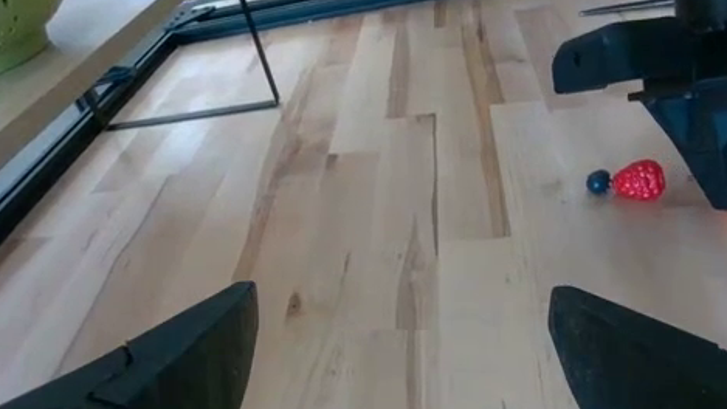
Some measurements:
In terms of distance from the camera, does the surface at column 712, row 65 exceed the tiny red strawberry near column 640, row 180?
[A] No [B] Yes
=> A
